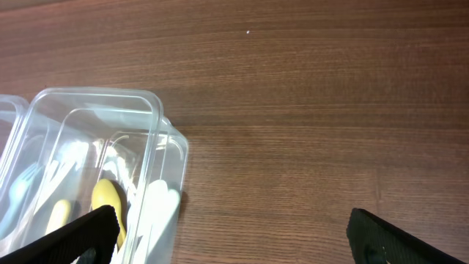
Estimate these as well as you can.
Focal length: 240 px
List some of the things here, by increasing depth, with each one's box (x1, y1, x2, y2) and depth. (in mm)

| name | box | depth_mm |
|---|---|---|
| white plastic spoon | [133, 189, 180, 264] | 249 |
| white plastic spoon | [111, 180, 168, 264] | 256 |
| yellow plastic spoon | [92, 179, 126, 249] | 264 |
| light blue plastic fork | [0, 162, 41, 239] | 294 |
| clear plastic container | [6, 87, 188, 263] | 309 |

